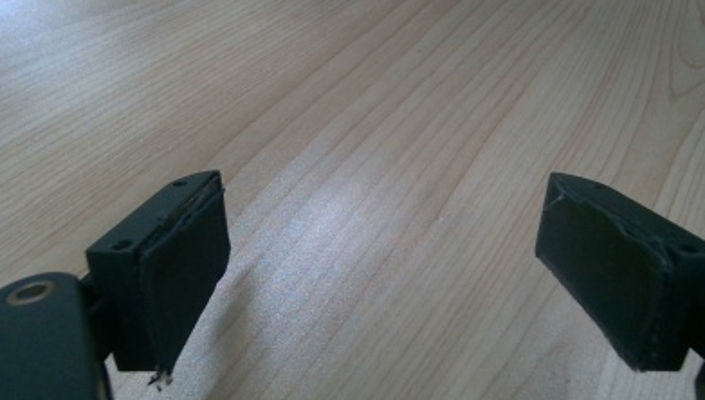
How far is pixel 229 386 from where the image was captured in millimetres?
107

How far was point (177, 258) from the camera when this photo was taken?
0.255 feet

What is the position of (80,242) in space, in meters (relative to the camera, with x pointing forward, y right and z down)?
(0.122, -0.085, 0.013)

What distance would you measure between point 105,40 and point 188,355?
135mm

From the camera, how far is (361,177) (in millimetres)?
143

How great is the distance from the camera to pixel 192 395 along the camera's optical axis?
0.11m

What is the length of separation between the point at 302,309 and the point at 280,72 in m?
0.10

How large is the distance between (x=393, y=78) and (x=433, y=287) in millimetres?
92

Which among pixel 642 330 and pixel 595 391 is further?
pixel 595 391

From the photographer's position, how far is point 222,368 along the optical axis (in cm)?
10.9

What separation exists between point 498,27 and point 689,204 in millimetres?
114

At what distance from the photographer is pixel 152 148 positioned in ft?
0.46

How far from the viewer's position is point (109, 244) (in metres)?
0.07

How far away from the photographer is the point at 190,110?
150 mm

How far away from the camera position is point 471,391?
0.11 m

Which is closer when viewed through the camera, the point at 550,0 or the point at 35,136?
the point at 35,136

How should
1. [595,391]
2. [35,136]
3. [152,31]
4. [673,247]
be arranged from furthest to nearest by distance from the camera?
[152,31] → [35,136] → [595,391] → [673,247]

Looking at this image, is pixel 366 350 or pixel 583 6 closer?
pixel 366 350

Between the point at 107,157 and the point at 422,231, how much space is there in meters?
0.11

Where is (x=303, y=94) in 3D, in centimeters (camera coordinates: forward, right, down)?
(15.9, -2.0, -4.3)

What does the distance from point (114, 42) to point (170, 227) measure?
0.422 ft

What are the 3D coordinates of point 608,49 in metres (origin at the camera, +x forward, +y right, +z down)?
(0.192, 0.128, -0.076)

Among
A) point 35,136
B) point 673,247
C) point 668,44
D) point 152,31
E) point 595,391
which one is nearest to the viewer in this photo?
point 673,247
